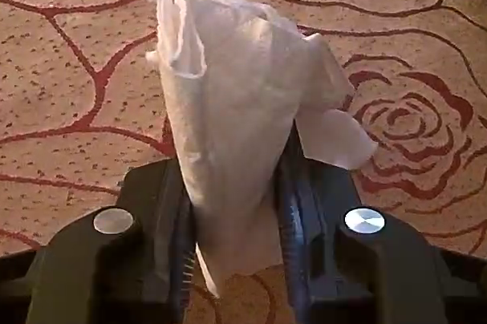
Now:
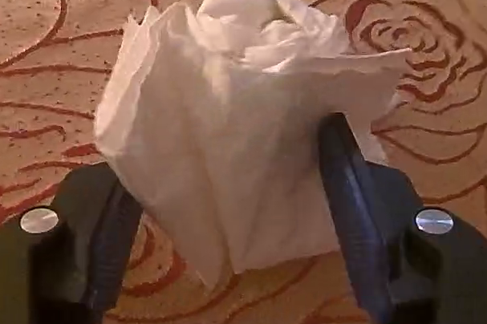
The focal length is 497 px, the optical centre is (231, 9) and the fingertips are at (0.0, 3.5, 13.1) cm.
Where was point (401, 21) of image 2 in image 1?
[399, 100]
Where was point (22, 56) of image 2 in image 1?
out of view
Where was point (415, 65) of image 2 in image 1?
[413, 155]
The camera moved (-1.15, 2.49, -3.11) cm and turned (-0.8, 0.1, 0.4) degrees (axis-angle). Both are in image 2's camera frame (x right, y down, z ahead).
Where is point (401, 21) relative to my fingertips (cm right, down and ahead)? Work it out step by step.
Same point in image 1: (399, 100)
Lens distortion: large, but it mostly cancels out here
Without the rotation = (399, 100) rotated by (0.8, -0.1, -0.4) degrees = (398, 92)
Parallax in y = 92 - 21 = 71 px
Pixels from centre = 92 - 9 = 83 px
Depth = (focal length * move down - pixels from centre * move ahead) / parallax = (497 * 2.49 - 83 * (-3.11)) / 71 = (1237.53 - (-258.13)) / 71 = 1495.66 / 71 = 21.1 cm
Right of the camera ≈ 7.5 cm
Down from the camera ≈ 0.5 cm
From the fingertips = (right, down, depth) - fingertips = (7.5, 0.5, 21.1) - (0.0, 3.5, 13.1) = (7.5, -3.0, 8.0) cm
Would closing now pinch that exact spot? no
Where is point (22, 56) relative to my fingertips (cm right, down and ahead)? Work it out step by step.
Same point in image 1: out of view, so can't triangulate
Depth ≈ 14.3 cm
Right of the camera ≈ -6.5 cm
Down from the camera ≈ 1.5 cm
From the fingertips = (right, down, depth) - fingertips = (-6.5, 1.5, 14.3) - (0.0, 3.5, 13.1) = (-6.5, -2.0, 1.2) cm
Would closing now pinch that exact spot? no
